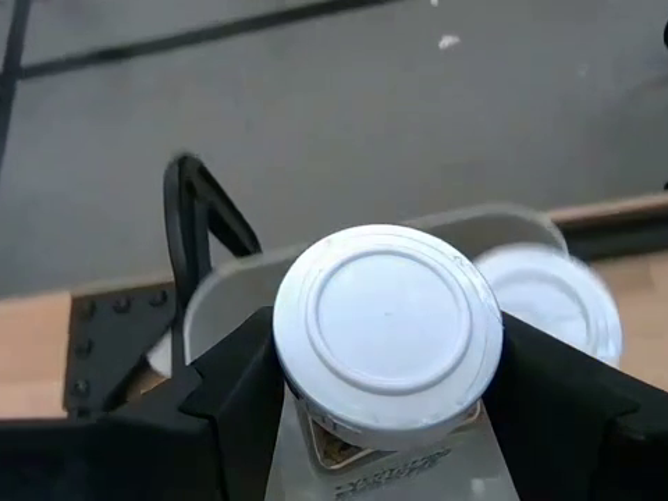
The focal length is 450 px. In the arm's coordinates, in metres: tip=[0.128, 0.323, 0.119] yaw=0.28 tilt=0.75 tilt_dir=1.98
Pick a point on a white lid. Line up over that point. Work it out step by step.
White lid: pixel (390, 326)
Going straight down, the gripper lands at: (375, 333)
Gap right in the image: about 0.003 m
Gap up in the image: about -0.004 m
Image right, in the arm's axes = (cos(yaw), sin(yaw)) = (cos(0.28), sin(0.28)) = (0.961, 0.276)
Image up, in the arm's axes = (-sin(yaw), cos(yaw)) = (-0.276, 0.961)
Move = gap right * image right + gap up * image up = 0.003 * (0.961, 0.276) + (-0.004) * (-0.276, 0.961) = (0.004, -0.003) m
Goal = tip + move = (0.128, 0.323) + (0.004, -0.003) = (0.132, 0.320) m
Length of the move = sqrt(0.004^2 + (-0.003)^2) = 0.005 m
Lined up to begin with (within 0.02 m)? 0.005 < 0.02, so yes
